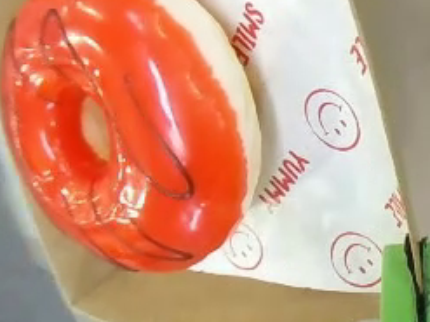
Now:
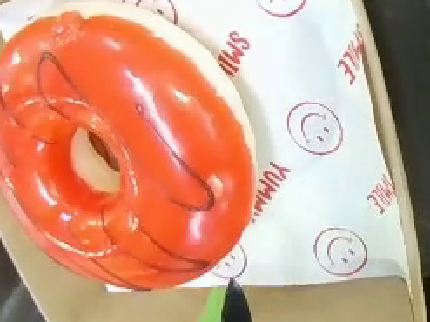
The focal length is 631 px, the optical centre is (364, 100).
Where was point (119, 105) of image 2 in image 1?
moved
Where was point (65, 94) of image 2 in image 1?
moved
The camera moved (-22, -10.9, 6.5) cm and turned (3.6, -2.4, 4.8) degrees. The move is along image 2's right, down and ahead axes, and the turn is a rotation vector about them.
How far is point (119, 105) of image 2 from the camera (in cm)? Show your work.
Match in image 1: it moved, so can't triangulate
Estimated depth: about 15.3 cm
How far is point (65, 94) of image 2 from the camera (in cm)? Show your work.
Match in image 1: it moved, so can't triangulate
Estimated depth: about 15.8 cm
